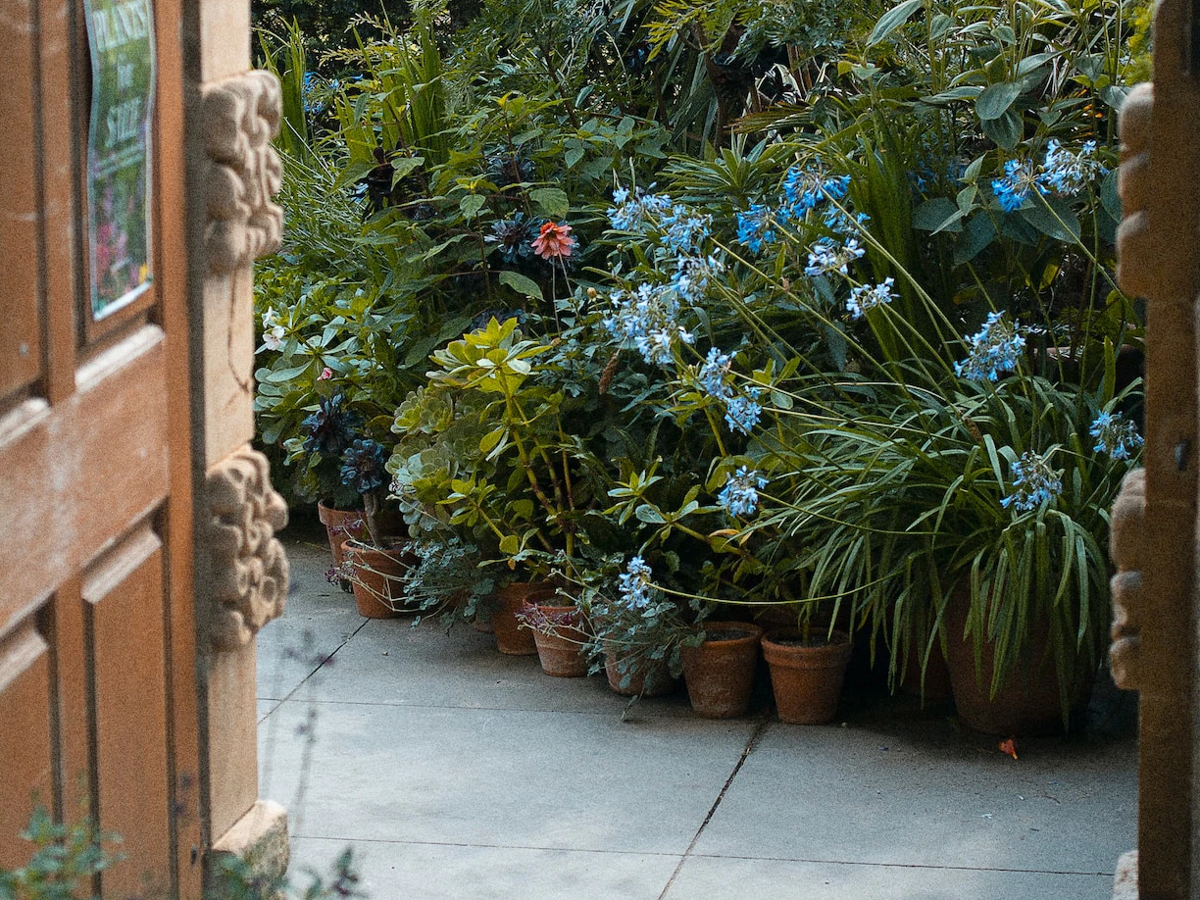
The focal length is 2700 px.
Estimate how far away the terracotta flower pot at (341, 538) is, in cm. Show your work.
Endpoints: (344, 508), (340, 584)
True size: about 18.9 cm
Apparent size = sqrt((344 - 340)^2 + (584 - 508)^2) = 76 px
Depth = focal length * true size / apparent size = 2700 * 18.9 / 76 = 671.4 cm
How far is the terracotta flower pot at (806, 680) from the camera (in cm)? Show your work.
Endpoints: (761, 646), (851, 646)
True size: about 19.5 cm
Apparent size = 851 - 761 = 90 px
Depth = focal length * true size / apparent size = 2700 * 19.5 / 90 = 585.0 cm
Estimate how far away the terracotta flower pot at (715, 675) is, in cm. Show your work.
Endpoints: (719, 622), (719, 717)
True size: about 20.6 cm
Apparent size = 717 - 622 = 95 px
Depth = focal length * true size / apparent size = 2700 * 20.6 / 95 = 585.5 cm
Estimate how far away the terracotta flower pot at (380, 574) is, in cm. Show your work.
Endpoints: (370, 541), (370, 619)
True size: about 19.0 cm
Apparent size = 619 - 541 = 78 px
Depth = focal length * true size / apparent size = 2700 * 19.0 / 78 = 657.7 cm
